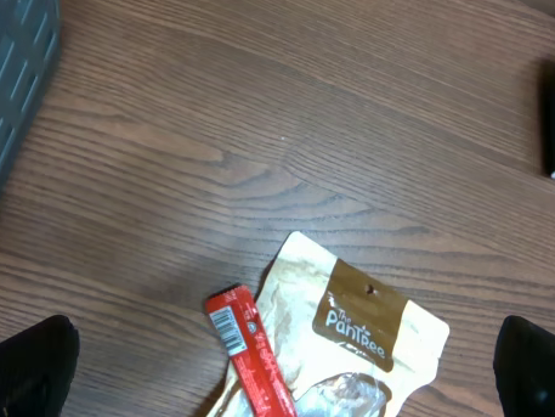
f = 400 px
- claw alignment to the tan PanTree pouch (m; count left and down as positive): (-0.057, +0.146)
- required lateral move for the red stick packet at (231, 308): left
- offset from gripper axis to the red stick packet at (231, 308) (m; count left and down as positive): (+0.035, +0.122)
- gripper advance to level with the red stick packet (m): 0.148
